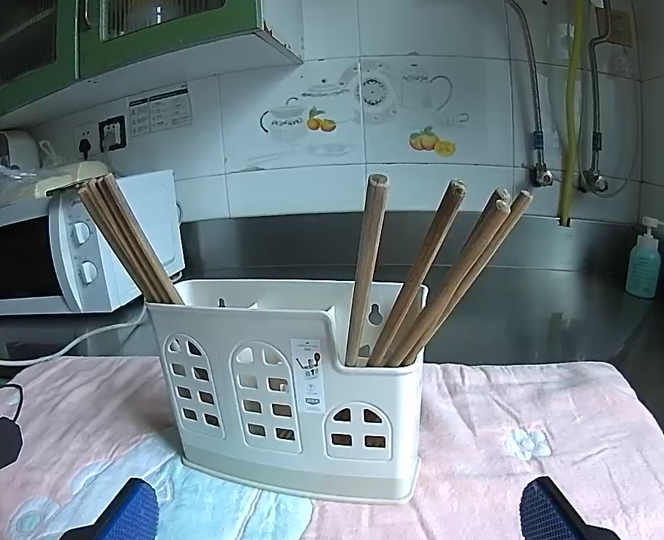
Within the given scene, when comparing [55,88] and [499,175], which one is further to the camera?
[499,175]

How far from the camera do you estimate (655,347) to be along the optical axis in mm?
529

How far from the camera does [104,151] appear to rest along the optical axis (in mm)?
1074

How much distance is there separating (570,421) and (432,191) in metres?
0.70

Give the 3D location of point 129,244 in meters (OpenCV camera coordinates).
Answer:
(-0.133, -0.021, 0.277)

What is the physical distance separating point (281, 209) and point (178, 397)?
76.5 cm

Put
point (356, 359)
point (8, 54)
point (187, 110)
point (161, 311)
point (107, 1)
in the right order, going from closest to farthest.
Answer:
point (356, 359) < point (161, 311) < point (107, 1) < point (8, 54) < point (187, 110)

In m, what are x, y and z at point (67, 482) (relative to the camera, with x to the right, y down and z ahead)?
(-0.231, 0.171, 0.307)

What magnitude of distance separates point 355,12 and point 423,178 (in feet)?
1.38

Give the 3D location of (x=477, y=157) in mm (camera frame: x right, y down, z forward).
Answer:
(317, -259, 948)

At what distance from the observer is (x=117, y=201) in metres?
0.26

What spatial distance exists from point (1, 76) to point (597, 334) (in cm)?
126.4

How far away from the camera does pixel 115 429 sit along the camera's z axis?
1.277 feet

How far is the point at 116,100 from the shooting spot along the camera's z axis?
3.391 feet

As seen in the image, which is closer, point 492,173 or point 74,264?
point 74,264

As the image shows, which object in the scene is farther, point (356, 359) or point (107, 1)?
point (107, 1)

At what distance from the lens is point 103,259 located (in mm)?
746

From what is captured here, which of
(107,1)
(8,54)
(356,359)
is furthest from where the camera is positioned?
(8,54)

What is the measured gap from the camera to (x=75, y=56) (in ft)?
2.28

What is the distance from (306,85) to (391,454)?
2.904 feet

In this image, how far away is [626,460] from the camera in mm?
294

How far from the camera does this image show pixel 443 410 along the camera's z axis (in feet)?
1.29

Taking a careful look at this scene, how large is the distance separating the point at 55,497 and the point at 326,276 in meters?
0.70
